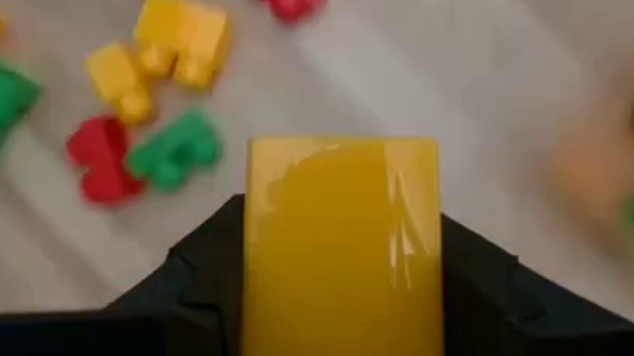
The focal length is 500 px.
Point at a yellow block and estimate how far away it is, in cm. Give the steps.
Location: (341, 257)
Edges: (244, 260), (441, 260)
Span in pixels = 441 - 244 = 197 px
Physical span ≈ 3.1 cm
Distance = focal length * physical span / span in pixels = 500 * 3.1 / 197 = 7.9 cm
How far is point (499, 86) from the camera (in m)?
0.373
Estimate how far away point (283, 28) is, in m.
0.389
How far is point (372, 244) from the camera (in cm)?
7.8
